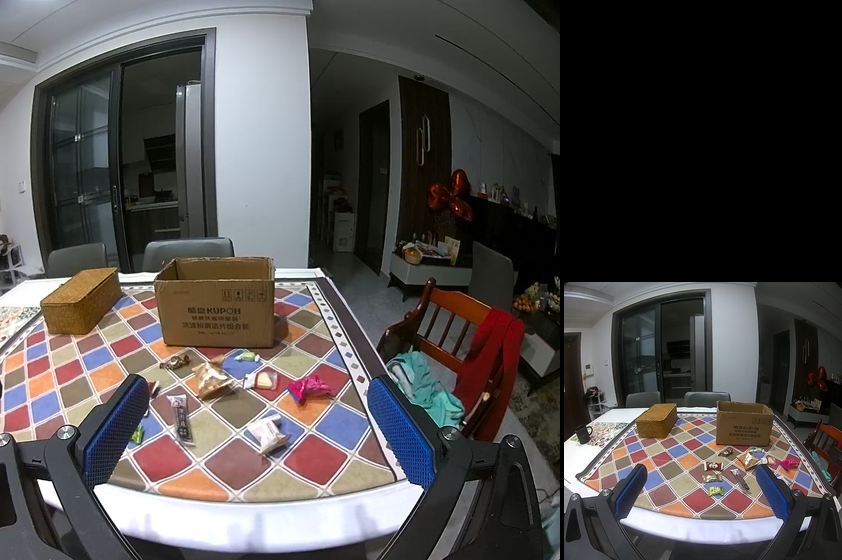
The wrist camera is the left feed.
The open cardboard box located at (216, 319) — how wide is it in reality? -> 22.5 cm
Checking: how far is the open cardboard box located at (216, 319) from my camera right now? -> 49.9 cm
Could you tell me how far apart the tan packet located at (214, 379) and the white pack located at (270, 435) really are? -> 13.9 cm
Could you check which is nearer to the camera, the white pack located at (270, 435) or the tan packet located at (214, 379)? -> the white pack
